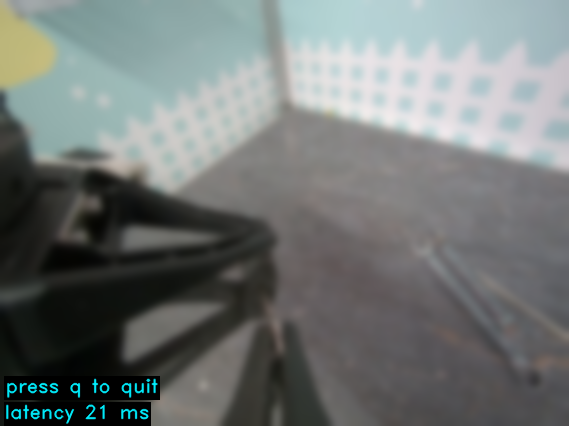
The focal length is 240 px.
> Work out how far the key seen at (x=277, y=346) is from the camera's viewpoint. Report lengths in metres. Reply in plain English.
Roughly 0.085 meters from the viewpoint.
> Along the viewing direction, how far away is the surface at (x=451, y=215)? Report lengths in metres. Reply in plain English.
Depth: 0.376 meters.
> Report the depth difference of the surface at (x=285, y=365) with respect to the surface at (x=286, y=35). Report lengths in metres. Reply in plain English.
Depth difference is -0.563 meters.
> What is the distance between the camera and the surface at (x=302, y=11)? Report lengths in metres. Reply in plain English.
Its depth is about 0.567 meters.
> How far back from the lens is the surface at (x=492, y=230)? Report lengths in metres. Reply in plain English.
It's 0.349 meters away.
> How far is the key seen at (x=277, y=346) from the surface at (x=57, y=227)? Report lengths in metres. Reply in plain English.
roughly 0.073 meters
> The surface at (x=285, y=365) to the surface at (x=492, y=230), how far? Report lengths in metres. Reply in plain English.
My estimate is 0.398 meters.
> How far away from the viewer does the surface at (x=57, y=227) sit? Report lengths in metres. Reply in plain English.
It's roughly 0.062 meters from the lens.
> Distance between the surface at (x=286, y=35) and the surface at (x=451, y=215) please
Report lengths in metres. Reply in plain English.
Roughly 0.574 meters in a straight line.
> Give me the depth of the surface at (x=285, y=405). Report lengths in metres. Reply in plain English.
It's roughly 0.062 meters from the lens.
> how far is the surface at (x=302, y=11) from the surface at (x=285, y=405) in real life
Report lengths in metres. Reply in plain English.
Straight line: 0.709 meters.
